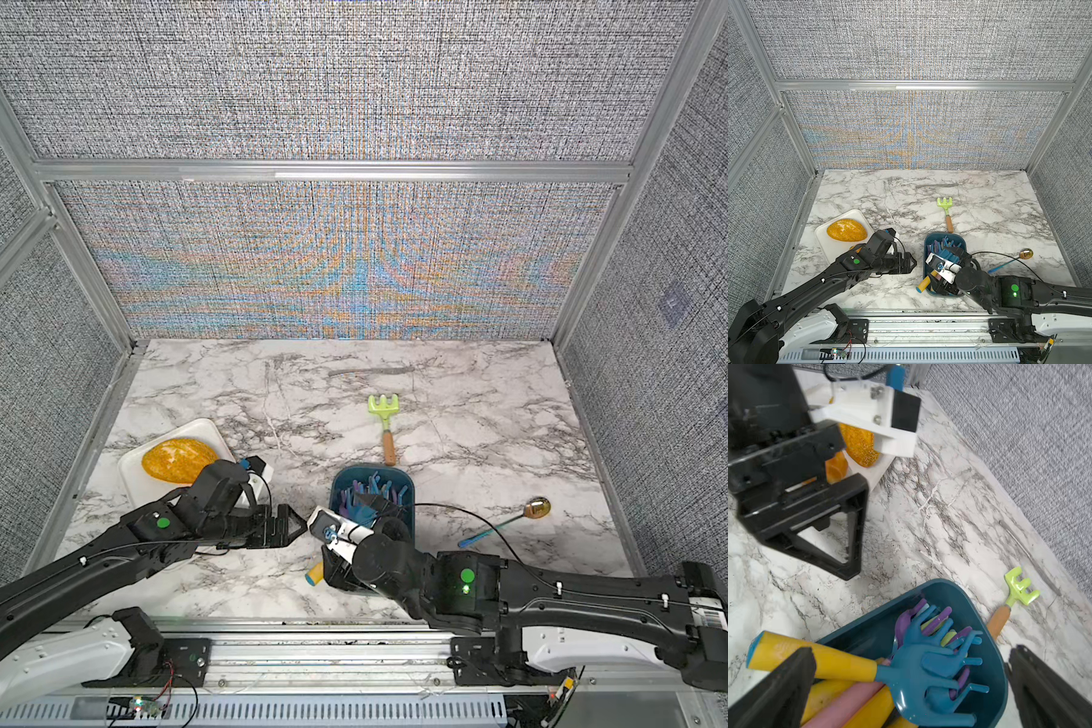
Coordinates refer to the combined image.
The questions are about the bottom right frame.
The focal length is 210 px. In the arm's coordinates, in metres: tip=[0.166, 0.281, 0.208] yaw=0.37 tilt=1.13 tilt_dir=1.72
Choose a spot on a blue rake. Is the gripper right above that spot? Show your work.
Blue rake: at (912, 673)
Spot straight below the gripper: (855, 679)
Error right in the image: about 0.061 m
Error up in the image: about 0.008 m
Image right, in the arm's axes = (cos(yaw), sin(yaw)) = (cos(0.37), sin(0.37)) = (0.932, 0.362)
Image up, in the arm's axes = (-sin(yaw), cos(yaw)) = (-0.362, 0.932)
Move = error right * image right + error up * image up = 0.061 * (0.932, 0.362) + 0.008 * (-0.362, 0.932) = (0.054, 0.030) m
Goal = tip + move = (0.166, 0.281) + (0.054, 0.030) = (0.220, 0.311) m
Length of the move = sqrt(0.054^2 + 0.030^2) = 0.062 m
Lined up (within 0.02 m)? 0.062 >= 0.02, so no
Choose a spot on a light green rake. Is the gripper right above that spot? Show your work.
Light green rake: at (1018, 589)
Spot straight below the gripper: (855, 679)
Error right in the image: about 0.332 m
Error up in the image: about 0.170 m
Image right, in the arm's axes = (cos(yaw), sin(yaw)) = (cos(0.37), sin(0.37)) = (0.932, 0.362)
Image up, in the arm's axes = (-sin(yaw), cos(yaw)) = (-0.362, 0.932)
Move = error right * image right + error up * image up = 0.332 * (0.932, 0.362) + 0.170 * (-0.362, 0.932) = (0.248, 0.279) m
Goal = tip + move = (0.166, 0.281) + (0.248, 0.279) = (0.414, 0.560) m
Length of the move = sqrt(0.248^2 + 0.279^2) = 0.373 m
Lined up (within 0.02 m)? 0.373 >= 0.02, so no
